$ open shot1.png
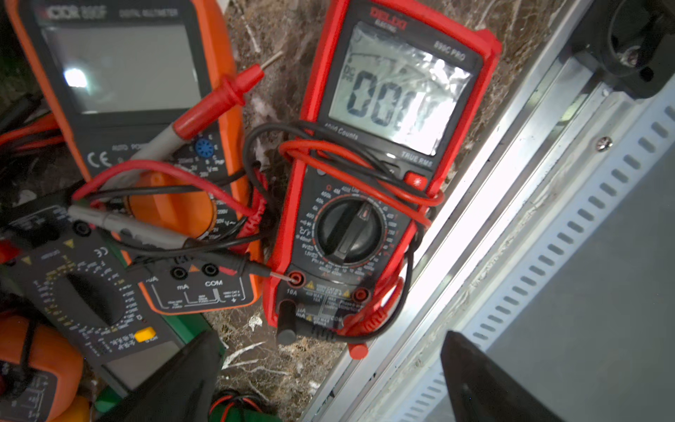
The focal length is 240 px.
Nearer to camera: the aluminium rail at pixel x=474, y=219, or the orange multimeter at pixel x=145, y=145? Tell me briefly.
the orange multimeter

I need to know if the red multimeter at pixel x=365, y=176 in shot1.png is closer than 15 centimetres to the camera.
Yes

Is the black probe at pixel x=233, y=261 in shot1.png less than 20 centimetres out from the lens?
Yes

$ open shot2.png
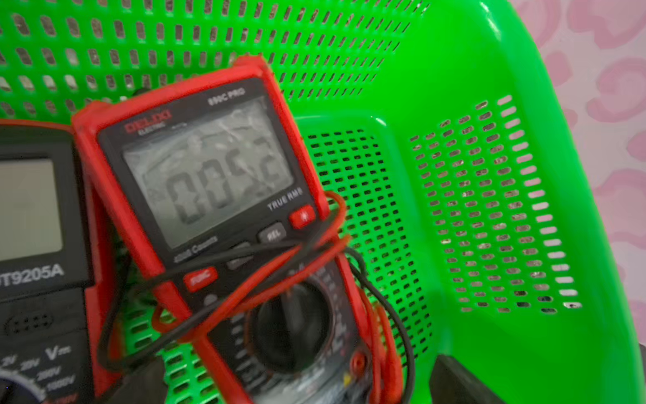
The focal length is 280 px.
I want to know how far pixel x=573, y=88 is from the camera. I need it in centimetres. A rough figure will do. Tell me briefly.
About 36 centimetres from the camera.

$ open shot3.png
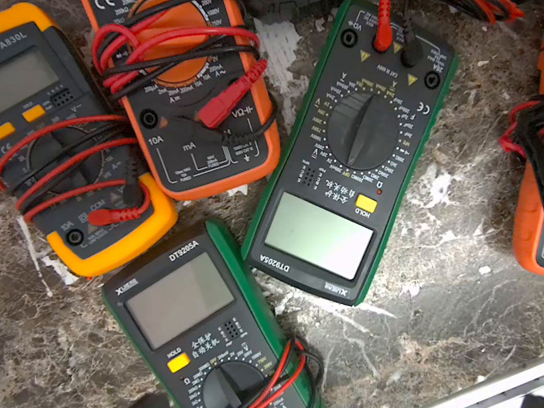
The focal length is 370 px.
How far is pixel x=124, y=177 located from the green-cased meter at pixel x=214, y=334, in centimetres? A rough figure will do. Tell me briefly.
approx 10 centimetres

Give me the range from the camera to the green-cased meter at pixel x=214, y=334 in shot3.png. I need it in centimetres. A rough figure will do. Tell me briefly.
It's 25 centimetres away.

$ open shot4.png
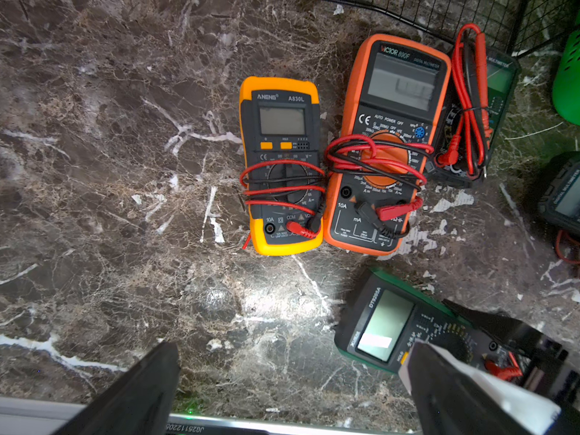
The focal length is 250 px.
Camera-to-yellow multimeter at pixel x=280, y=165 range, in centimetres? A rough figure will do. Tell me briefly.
That's 21 centimetres.

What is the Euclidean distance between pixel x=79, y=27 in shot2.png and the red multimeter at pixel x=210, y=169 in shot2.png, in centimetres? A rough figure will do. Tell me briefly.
Approximately 6 centimetres.

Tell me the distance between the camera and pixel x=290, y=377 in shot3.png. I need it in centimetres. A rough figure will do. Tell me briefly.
It's about 24 centimetres away.

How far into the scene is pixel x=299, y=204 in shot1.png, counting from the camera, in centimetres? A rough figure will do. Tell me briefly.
Close to 12 centimetres.

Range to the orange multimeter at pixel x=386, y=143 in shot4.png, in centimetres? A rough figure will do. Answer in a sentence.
The orange multimeter at pixel x=386, y=143 in shot4.png sits about 20 centimetres away.

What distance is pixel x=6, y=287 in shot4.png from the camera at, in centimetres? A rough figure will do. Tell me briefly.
25 centimetres.

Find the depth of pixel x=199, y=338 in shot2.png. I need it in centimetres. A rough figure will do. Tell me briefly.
It's about 9 centimetres away.

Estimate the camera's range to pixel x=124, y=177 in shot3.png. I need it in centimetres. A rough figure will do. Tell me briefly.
23 centimetres.

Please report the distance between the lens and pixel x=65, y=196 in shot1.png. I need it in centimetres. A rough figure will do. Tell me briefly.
Close to 14 centimetres.

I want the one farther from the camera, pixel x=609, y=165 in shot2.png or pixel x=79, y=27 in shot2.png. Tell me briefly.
Pixel x=609, y=165 in shot2.png is further.

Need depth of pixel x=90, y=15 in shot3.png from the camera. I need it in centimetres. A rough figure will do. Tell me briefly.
Maybe 22 centimetres.

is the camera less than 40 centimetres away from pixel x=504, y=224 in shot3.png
Yes

